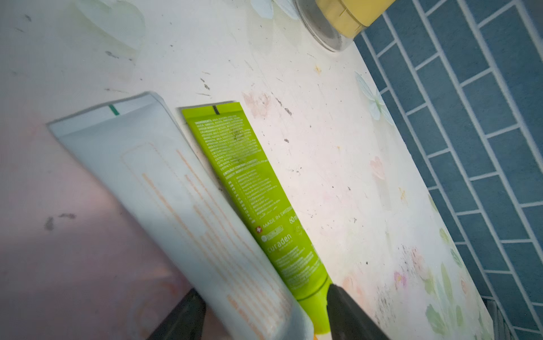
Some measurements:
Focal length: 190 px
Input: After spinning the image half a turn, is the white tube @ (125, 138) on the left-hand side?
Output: no
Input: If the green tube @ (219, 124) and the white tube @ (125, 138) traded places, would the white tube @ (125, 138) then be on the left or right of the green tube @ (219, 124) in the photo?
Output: right
